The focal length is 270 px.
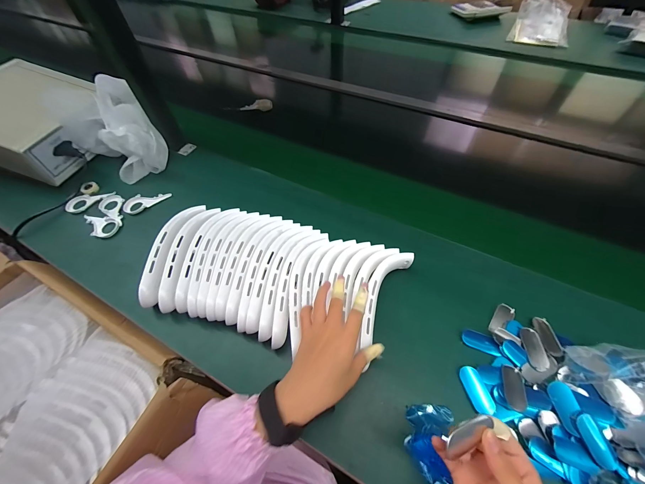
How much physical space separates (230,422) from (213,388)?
153 millimetres

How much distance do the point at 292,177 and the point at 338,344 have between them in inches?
22.88

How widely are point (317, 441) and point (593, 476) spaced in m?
0.322

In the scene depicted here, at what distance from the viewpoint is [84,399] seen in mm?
398

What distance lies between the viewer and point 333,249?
0.454 meters

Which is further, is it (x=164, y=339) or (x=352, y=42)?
(x=352, y=42)

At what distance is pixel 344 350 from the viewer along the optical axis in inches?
12.27

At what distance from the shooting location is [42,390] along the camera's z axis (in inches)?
15.85

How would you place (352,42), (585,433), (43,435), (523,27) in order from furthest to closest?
(352,42), (523,27), (43,435), (585,433)

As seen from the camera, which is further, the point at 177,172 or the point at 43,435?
the point at 177,172

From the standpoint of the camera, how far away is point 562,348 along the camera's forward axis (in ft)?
1.241

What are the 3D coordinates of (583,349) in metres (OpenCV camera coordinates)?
(0.344, 0.142, 0.361)

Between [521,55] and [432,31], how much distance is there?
34.6 cm

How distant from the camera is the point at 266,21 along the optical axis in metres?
1.246

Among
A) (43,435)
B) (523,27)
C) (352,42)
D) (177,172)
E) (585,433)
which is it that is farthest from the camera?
(352,42)

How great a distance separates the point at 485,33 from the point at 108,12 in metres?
1.179

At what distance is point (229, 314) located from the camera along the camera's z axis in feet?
1.322

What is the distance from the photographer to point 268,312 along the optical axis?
1.298ft

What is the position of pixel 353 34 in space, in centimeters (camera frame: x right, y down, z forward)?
(12.6, -84.8, 112.3)

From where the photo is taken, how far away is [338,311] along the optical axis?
352mm

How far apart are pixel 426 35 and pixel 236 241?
3.877 feet

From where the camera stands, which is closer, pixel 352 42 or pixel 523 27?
pixel 523 27

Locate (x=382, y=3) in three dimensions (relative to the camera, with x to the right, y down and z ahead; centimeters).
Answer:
(25.9, -102.7, 118.4)
